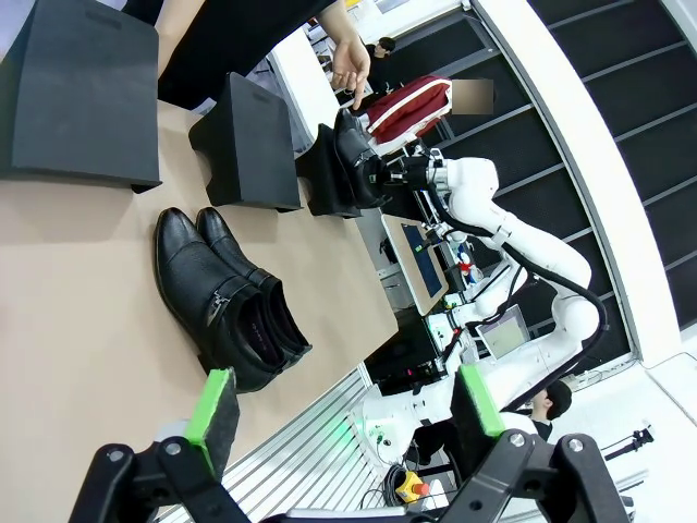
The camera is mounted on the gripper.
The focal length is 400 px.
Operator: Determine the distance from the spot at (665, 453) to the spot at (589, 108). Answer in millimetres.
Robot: 3515
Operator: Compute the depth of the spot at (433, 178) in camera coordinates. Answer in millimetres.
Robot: 969
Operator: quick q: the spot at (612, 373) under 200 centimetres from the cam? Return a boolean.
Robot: false
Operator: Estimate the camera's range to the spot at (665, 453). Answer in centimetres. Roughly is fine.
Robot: 200
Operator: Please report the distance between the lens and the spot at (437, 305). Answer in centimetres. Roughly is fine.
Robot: 263
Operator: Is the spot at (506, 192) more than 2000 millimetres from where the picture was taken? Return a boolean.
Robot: true
